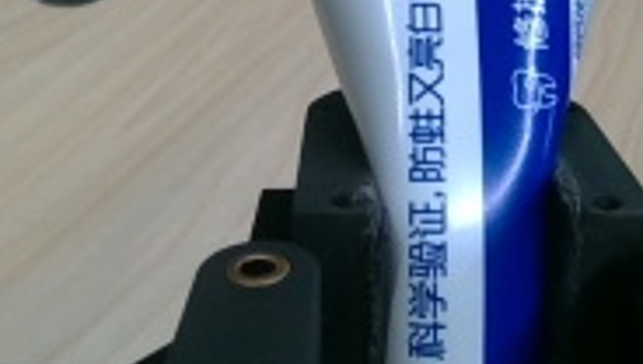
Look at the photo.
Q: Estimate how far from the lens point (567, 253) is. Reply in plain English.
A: About 7.8 cm from the camera.
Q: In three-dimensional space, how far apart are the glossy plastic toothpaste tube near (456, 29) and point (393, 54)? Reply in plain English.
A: It's about 0.7 cm.
